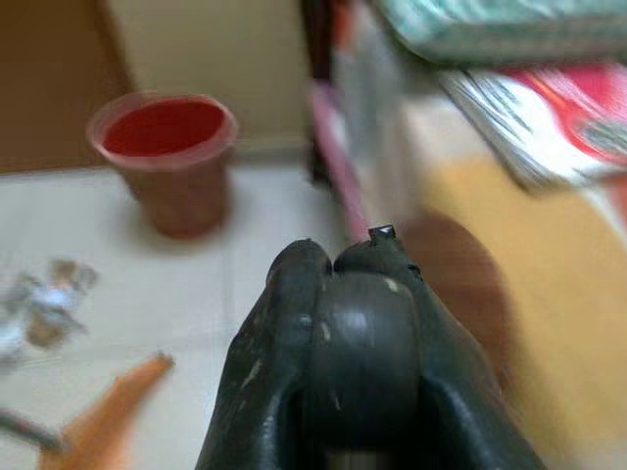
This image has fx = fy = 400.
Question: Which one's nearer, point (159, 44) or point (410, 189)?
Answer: point (410, 189)

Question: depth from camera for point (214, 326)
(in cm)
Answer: 89.7cm

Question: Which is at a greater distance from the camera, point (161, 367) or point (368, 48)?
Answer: point (161, 367)

